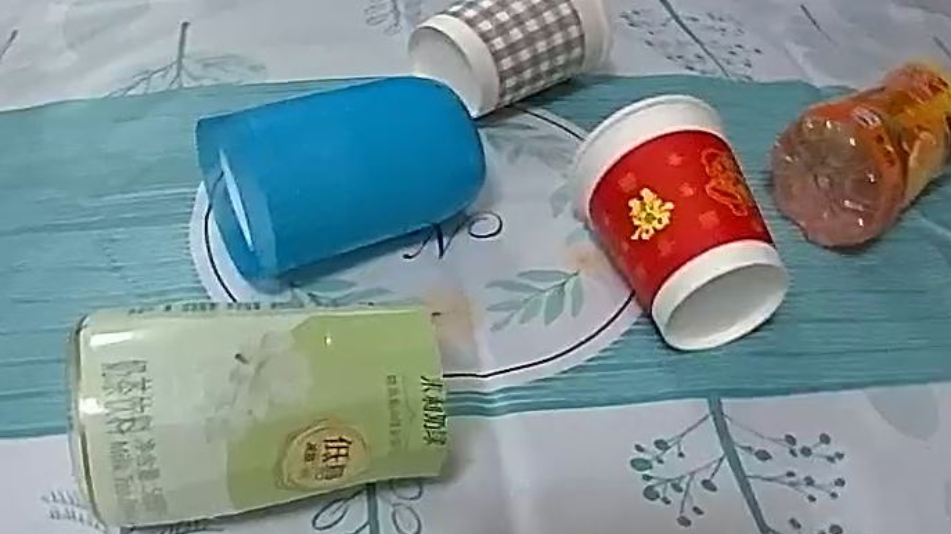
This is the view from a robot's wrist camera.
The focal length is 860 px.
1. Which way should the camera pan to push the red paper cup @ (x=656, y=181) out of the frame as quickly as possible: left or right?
left
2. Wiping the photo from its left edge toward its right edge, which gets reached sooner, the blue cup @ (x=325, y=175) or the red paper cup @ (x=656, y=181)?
the blue cup
